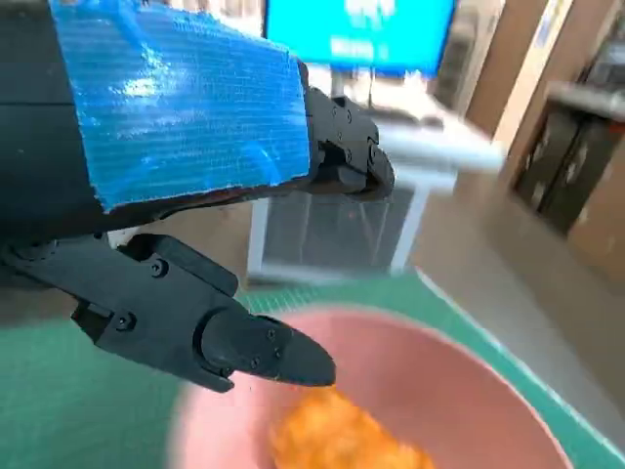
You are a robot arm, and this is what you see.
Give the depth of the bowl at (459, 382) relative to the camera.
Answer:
Roughly 25.9 cm.
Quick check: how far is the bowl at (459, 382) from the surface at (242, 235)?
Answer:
Straight line: 151.1 cm.
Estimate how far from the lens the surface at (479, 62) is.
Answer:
Estimated at 333.5 cm.
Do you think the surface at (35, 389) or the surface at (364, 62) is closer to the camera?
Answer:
The closer one is the surface at (35, 389).
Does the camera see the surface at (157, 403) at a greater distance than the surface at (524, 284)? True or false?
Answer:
false
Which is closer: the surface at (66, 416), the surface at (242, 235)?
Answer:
The surface at (66, 416).
